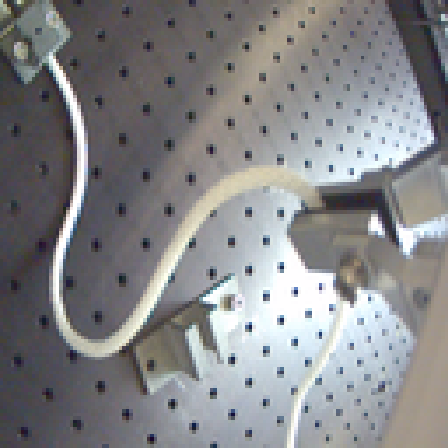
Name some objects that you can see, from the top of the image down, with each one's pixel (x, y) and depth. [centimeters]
1. metal bracket: [29, 29]; 18.6 cm
2. metal bracket: [187, 344]; 23.4 cm

